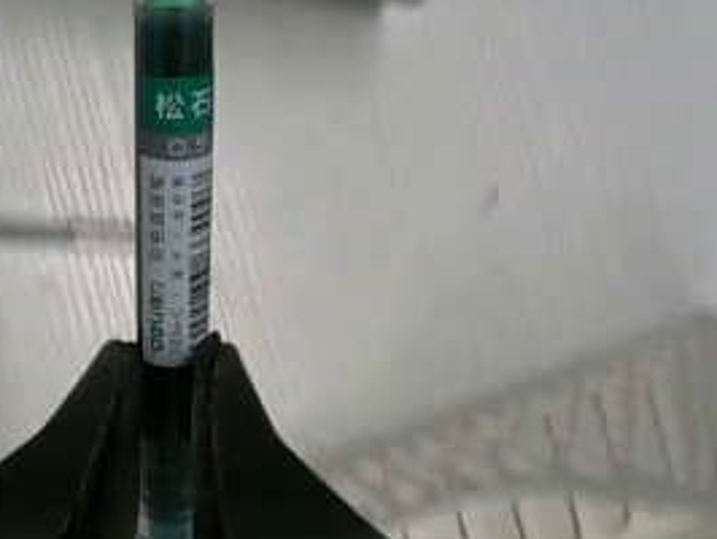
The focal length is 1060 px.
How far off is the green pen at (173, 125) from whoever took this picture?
about 12.2 cm

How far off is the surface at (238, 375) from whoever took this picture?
about 12.8 cm

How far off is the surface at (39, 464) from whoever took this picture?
about 9.5 cm

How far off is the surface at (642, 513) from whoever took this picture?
about 45.1 cm

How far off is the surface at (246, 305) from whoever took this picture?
about 39.8 cm

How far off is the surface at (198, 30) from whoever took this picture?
about 11.8 cm

